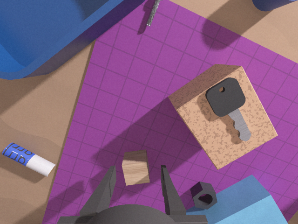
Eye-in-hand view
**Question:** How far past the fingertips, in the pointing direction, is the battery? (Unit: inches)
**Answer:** Approximately 0.5 inches

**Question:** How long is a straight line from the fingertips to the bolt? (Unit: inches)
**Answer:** Approximately 5.7 inches

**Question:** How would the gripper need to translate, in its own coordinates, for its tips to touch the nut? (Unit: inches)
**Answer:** 3.1 inches to the right, 2.1 inches down, 0.8 inches forward

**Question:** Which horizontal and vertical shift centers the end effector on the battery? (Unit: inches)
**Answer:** 4.5 inches to the left, 0.3 inches up

